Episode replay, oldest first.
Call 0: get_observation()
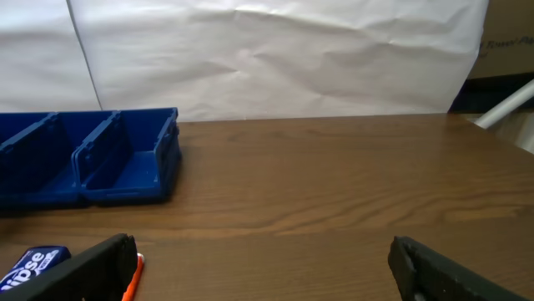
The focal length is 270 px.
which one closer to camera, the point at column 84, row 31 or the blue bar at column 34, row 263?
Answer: blue bar at column 34, row 263
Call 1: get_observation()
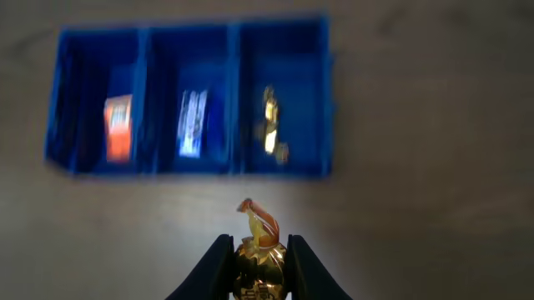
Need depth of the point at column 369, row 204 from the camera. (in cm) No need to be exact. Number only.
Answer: 32
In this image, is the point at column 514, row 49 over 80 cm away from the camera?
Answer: No.
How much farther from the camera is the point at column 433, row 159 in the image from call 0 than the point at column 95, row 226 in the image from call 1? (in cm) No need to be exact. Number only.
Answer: 13
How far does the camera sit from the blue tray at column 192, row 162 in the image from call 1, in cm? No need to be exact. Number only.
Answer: 33
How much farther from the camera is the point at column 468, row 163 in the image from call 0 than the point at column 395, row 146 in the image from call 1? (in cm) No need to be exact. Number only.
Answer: 13
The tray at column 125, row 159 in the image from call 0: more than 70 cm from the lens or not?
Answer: No.
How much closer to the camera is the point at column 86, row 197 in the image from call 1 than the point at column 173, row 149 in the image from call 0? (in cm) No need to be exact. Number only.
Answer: 7
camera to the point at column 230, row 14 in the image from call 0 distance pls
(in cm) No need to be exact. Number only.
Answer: 49
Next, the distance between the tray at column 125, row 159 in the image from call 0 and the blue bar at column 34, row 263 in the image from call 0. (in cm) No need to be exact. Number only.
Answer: 22
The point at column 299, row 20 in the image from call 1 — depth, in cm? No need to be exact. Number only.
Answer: 28
